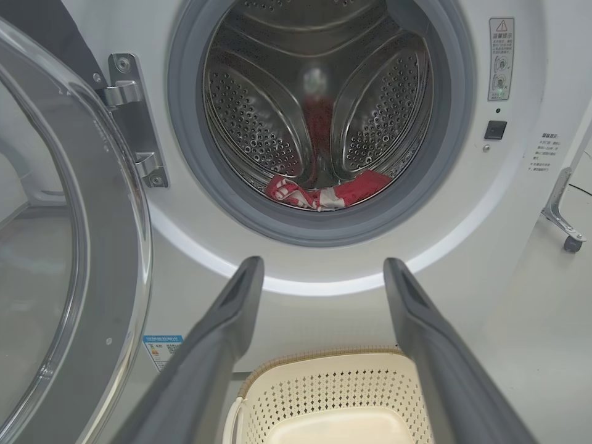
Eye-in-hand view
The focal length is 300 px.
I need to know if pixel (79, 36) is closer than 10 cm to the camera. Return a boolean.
false
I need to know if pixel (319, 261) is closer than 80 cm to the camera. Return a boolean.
true
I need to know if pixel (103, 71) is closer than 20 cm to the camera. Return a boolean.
false
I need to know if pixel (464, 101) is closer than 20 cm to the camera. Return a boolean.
false
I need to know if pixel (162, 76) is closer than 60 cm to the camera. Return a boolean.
true
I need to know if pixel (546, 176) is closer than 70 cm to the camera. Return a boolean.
true
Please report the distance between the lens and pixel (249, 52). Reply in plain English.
It's about 59.6 cm away.
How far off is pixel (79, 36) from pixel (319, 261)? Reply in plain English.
Best guess: 33.5 cm.
